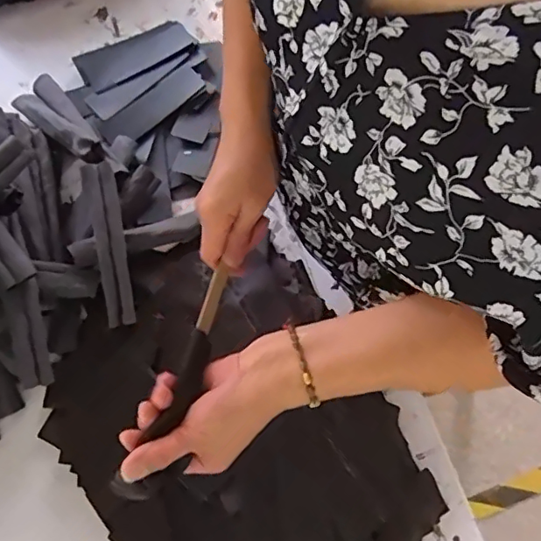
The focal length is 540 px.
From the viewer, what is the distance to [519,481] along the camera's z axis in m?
1.371

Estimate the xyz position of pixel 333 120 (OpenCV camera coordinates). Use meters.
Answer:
(0.036, -0.086, 0.306)

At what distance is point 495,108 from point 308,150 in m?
0.120

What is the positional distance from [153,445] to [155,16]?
2.079 ft

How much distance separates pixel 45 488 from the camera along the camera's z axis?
59.1 cm

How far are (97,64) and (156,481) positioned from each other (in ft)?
1.873

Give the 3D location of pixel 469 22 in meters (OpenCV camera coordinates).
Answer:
(0.080, -0.100, 0.216)

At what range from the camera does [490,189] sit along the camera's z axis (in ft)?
0.815

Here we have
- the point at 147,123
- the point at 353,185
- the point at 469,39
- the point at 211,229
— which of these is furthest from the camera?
the point at 147,123

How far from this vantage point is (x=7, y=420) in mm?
611

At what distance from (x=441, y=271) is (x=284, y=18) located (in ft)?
0.552

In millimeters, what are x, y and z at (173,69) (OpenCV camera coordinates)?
(-134, -279, 744)

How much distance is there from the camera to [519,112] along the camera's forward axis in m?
0.225

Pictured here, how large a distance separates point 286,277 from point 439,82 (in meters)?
0.425

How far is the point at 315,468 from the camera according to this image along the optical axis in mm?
586

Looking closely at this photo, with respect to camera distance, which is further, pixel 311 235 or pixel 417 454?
pixel 417 454

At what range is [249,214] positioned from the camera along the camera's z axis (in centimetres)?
46.1

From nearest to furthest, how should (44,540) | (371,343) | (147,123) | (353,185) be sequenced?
(353,185)
(371,343)
(44,540)
(147,123)

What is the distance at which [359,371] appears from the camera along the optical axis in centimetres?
40.8

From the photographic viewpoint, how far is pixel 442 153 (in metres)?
0.260

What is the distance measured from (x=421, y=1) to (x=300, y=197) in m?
0.246

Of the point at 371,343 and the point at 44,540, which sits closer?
the point at 371,343

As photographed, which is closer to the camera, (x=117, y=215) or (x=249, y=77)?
(x=249, y=77)
